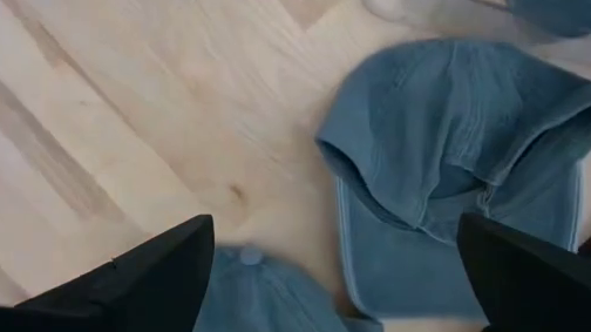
The depth of the surface at 89,83 is 272 millimetres.
Of the surface at 225,102 and the surface at 143,331, the one farther from the camera is the surface at 225,102.
From where the picture was taken, the surface at 151,196 is about 286 millimetres away.
Measured from the camera, the surface at 474,316 is 298 millimetres away.
The estimated distance from the surface at 24,244 to the surface at 486,89 is 365 millimetres.
The depth of the surface at 24,244 is 280 millimetres.
The surface at 486,89 has a depth from the camera of 279 millimetres.
